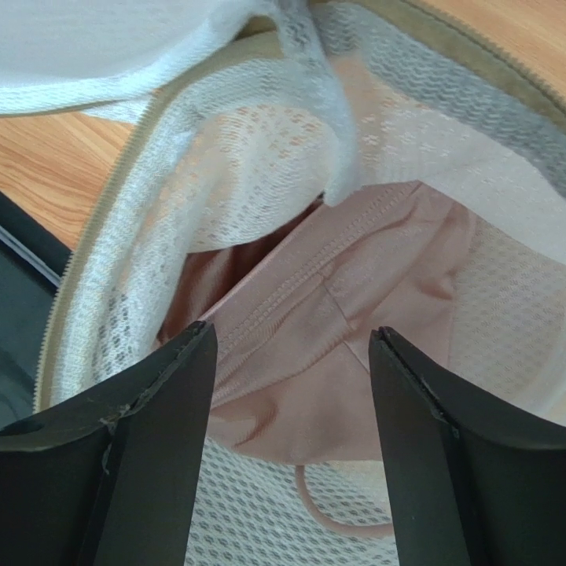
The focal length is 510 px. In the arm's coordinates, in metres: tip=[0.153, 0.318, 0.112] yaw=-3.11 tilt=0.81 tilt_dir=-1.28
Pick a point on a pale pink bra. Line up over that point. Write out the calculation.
Pale pink bra: at (350, 301)
Going straight down, the gripper lands at: (330, 307)
Gap right in the picture ≈ 0.007 m
Gap up in the picture ≈ 0.002 m
Picture right, in the arm's axes = (cos(yaw), sin(yaw)) = (cos(-3.11), sin(-3.11)) = (-1.000, -0.032)
Picture up, in the arm's axes = (-sin(yaw), cos(yaw)) = (0.032, -1.000)
Move = gap right · picture right + gap up · picture up = 0.007 · (-1.000, -0.032) + 0.002 · (0.032, -1.000) = (-0.007, -0.002) m
New position = tip + move = (0.153, 0.318) + (-0.007, -0.002) = (0.146, 0.316) m
Distance to move = √((-0.007)² + (-0.002)²) = 0.007 m
Lined up to begin with (within 0.02 m)? 0.007 < 0.02, so yes
